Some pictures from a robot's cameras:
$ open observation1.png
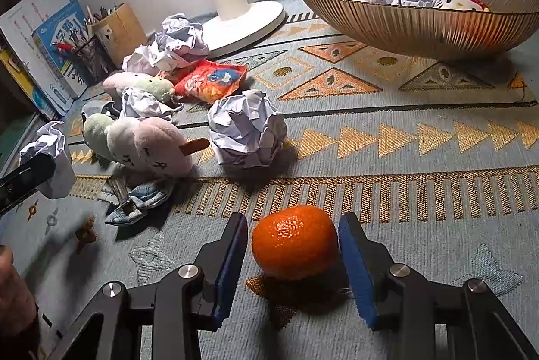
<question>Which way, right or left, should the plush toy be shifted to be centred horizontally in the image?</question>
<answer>right</answer>
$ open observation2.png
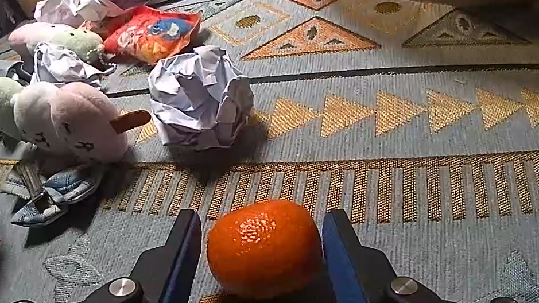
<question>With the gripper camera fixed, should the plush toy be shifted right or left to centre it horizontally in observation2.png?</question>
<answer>right</answer>
